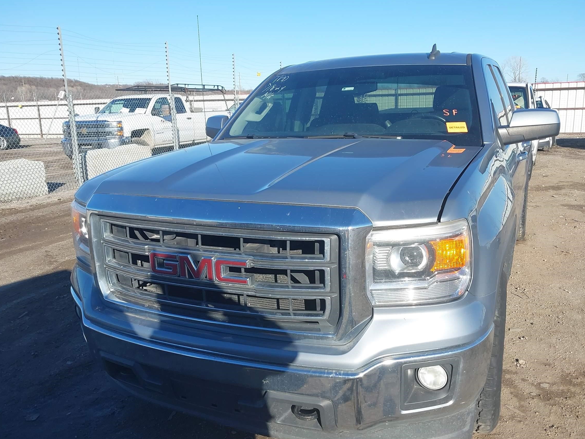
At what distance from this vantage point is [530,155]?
235 inches

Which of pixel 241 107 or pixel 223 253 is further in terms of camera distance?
pixel 241 107

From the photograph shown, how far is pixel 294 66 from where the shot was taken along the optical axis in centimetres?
413

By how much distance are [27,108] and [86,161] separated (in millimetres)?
28291

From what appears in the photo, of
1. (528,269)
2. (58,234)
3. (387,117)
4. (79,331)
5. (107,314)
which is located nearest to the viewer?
(107,314)

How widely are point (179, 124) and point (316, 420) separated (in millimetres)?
13617

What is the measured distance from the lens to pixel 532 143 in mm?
8455

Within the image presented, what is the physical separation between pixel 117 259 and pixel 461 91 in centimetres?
228

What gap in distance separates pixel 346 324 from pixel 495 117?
192cm

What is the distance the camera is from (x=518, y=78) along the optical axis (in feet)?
122

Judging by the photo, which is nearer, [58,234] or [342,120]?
[342,120]

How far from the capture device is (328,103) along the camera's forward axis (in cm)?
346

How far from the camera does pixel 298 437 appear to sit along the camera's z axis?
1.98 m

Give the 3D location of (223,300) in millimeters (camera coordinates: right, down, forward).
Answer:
(-278, 327, 2045)

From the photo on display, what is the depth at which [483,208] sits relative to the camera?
212 centimetres

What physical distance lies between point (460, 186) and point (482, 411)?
3.37 ft

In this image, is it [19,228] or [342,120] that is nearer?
[342,120]

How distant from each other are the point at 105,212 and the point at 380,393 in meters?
1.37

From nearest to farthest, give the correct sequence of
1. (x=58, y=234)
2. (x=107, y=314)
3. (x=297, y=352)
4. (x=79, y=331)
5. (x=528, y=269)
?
(x=297, y=352) < (x=107, y=314) < (x=79, y=331) < (x=528, y=269) < (x=58, y=234)

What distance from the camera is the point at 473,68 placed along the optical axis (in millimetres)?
3342

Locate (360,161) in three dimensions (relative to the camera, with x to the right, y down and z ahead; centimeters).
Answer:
(32, -27, 235)

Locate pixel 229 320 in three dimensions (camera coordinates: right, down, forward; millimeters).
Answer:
(-253, 408, 2035)

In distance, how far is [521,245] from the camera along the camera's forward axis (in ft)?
19.6
